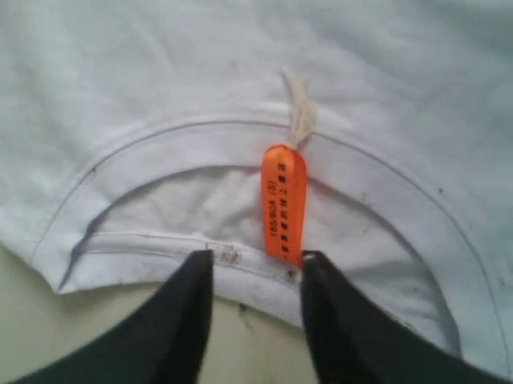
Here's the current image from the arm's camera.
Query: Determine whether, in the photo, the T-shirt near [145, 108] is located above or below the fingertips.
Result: The T-shirt near [145, 108] appears above the fingertips in the photo.
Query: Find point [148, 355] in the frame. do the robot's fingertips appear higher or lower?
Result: The robot's fingertips are higher in the frame.
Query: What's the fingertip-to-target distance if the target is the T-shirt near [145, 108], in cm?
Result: Distance is 9.1 cm.
